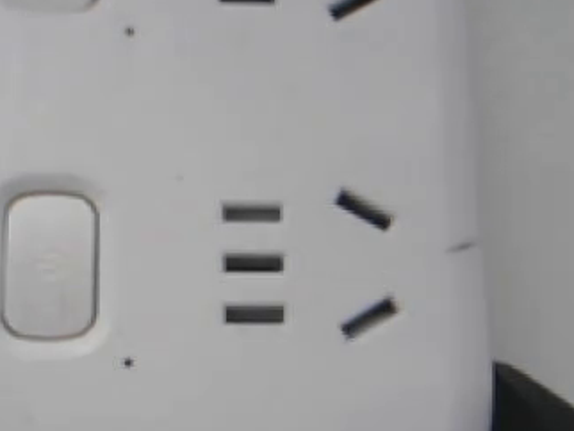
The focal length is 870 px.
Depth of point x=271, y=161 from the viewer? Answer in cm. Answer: Close to 10.6 cm.
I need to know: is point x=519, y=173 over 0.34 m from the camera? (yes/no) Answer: no
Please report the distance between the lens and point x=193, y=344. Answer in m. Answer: 0.099 m or so.
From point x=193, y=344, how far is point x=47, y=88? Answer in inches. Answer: 1.4 in or so.
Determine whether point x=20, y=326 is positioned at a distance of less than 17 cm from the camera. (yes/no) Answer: yes
